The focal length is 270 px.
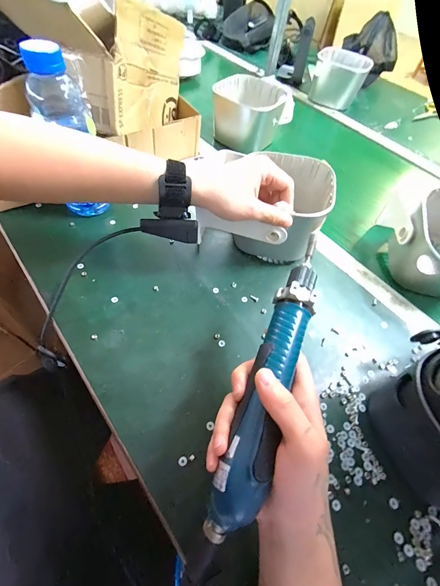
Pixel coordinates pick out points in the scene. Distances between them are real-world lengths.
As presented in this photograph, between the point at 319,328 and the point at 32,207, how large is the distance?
0.49 metres

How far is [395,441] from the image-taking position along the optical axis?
30.4 centimetres

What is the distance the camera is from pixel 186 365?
13.02 inches

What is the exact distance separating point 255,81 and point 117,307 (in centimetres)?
62.0

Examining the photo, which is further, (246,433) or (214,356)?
(214,356)

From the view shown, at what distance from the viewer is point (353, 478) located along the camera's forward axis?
0.29 meters

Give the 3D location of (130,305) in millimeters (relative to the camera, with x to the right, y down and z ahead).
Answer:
(-122, 17, 370)

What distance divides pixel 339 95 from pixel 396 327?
0.75 metres

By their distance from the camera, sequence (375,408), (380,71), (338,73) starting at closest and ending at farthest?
(375,408) → (338,73) → (380,71)

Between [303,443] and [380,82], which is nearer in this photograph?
[303,443]

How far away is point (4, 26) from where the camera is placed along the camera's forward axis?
42.5cm

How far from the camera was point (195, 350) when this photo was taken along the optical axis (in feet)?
1.13

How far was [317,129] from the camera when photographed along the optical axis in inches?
31.65

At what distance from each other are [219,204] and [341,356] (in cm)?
25.5

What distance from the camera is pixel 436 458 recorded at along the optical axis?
0.946 feet

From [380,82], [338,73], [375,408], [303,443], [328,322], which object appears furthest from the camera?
[380,82]

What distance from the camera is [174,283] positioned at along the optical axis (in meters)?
0.40

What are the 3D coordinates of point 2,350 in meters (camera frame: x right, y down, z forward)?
(-0.445, 0.119, 0.557)

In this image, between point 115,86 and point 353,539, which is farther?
point 115,86

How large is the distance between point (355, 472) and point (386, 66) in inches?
46.59

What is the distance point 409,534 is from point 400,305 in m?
0.28

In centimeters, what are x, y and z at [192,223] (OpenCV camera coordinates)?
(-3.4, -8.6, 34.0)

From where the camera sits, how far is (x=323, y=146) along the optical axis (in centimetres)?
80.4
